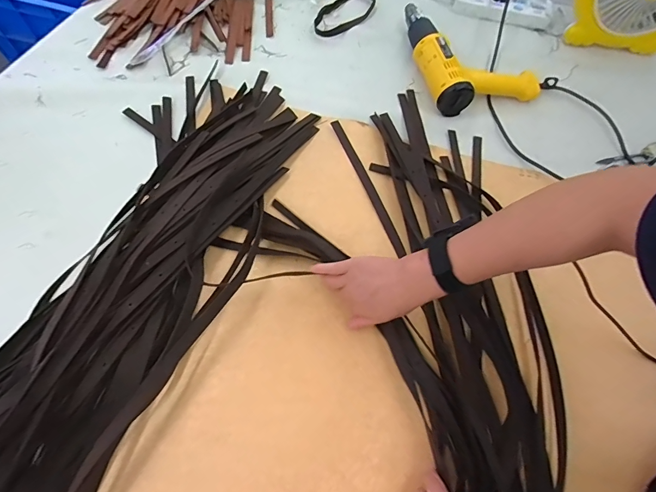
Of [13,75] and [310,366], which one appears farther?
[13,75]

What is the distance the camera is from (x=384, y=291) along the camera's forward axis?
445mm

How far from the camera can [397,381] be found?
495mm

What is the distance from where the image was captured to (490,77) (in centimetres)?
68.6

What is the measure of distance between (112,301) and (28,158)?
0.334m

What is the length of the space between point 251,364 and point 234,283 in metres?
0.108

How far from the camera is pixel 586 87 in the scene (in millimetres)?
736

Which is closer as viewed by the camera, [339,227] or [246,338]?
[246,338]

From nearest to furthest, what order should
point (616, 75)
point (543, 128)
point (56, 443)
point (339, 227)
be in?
point (56, 443) → point (339, 227) → point (543, 128) → point (616, 75)

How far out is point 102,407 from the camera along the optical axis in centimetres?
44.5

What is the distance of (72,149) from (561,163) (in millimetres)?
834

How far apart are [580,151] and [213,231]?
2.099 ft

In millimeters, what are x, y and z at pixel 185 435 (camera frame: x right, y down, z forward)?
(-169, 225, 461)

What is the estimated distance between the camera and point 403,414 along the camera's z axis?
47.8cm

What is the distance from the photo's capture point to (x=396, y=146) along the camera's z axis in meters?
0.645

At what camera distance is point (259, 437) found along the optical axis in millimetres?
468

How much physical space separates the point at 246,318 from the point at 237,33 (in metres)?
0.585

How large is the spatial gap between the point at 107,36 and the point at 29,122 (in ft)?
0.778

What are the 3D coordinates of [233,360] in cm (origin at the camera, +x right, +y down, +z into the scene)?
(-12.4, 15.1, 50.8)

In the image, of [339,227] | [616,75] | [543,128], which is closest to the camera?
[339,227]

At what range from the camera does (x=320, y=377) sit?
498 millimetres

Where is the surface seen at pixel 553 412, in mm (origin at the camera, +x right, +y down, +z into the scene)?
(282, 208, 476)

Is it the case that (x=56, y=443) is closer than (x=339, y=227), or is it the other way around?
(x=56, y=443)
